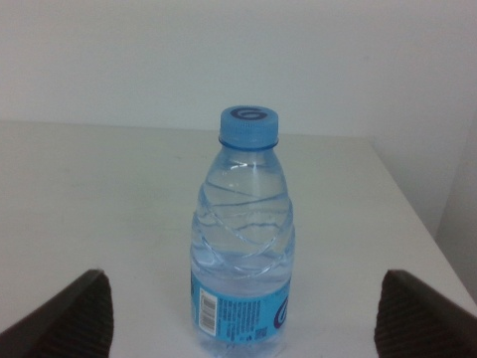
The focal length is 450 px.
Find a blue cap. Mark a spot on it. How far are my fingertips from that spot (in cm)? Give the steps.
Where the fingertips would meet: pixel (249, 298), depth ≈ 11.9 cm
Blue cap: pixel (247, 120), depth ≈ 22.9 cm
Ahead = object depth - fingertip depth = 22.9 - 11.9 = 11.0 cm
Right of the fingertips ≈ 0.5 cm
Down from the fingertips ≈ -6.1 cm
Straight-line distance = √(ahead² + right² + down²) = √(11.0² + 0.5² + (-6.1)²) = 12.6 cm
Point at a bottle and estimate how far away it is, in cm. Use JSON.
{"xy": [242, 232], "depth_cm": 24.2}
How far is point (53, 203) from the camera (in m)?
0.45
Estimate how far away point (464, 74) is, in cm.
60.5
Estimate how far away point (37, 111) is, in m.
0.64
